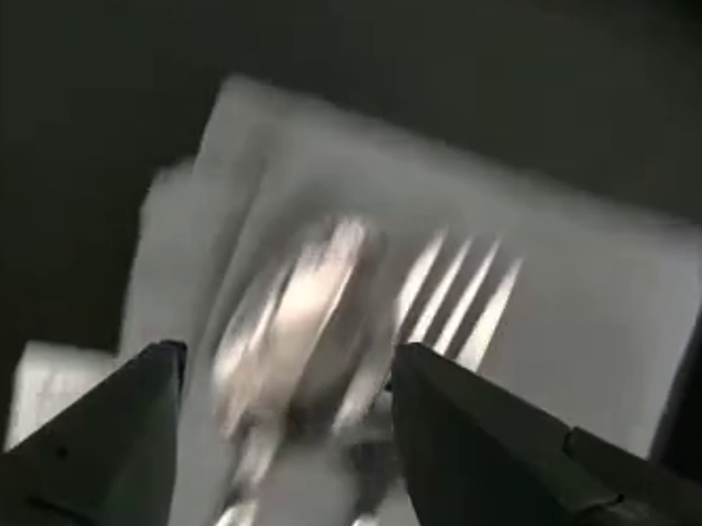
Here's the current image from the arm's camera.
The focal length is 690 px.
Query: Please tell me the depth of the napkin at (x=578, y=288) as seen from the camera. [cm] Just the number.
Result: 18.6
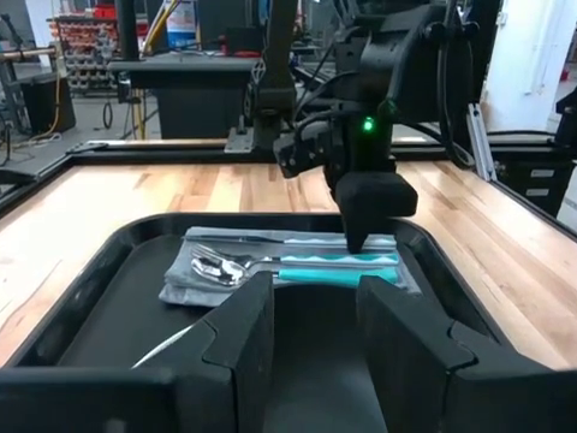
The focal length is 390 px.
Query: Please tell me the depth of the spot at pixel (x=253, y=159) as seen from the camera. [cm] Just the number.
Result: 72.3
